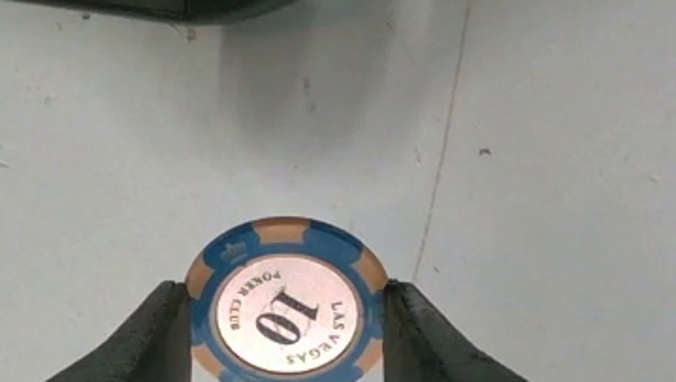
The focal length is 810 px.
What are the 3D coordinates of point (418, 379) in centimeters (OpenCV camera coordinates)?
(1.0, 2.4, 10.2)

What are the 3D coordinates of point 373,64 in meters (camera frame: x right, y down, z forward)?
(0.007, -0.026, 0.166)

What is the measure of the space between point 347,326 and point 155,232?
5.5 centimetres

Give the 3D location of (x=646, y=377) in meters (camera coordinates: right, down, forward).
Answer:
(0.074, 0.045, 0.198)

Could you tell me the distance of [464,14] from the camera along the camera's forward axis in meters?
0.162

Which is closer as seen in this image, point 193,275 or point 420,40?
point 193,275

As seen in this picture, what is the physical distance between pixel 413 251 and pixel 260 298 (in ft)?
0.160

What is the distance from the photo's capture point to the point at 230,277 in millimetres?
143

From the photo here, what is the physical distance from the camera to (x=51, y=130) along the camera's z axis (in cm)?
17.0

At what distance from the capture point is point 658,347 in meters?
0.194

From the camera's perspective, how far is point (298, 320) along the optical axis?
0.489 ft

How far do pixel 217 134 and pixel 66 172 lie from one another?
0.035 metres

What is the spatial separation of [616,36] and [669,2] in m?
0.011

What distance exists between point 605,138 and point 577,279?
0.034 m

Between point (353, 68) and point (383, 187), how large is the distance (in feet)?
0.089

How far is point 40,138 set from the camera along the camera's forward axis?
171 millimetres

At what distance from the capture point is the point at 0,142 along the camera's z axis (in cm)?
17.1

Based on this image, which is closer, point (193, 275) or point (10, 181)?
point (193, 275)

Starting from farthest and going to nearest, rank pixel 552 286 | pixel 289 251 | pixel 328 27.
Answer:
pixel 552 286, pixel 328 27, pixel 289 251

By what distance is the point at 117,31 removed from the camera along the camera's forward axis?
162 mm

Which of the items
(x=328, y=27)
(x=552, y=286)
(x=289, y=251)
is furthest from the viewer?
(x=552, y=286)

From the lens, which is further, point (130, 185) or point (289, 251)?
point (130, 185)

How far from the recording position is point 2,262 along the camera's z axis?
0.183 m
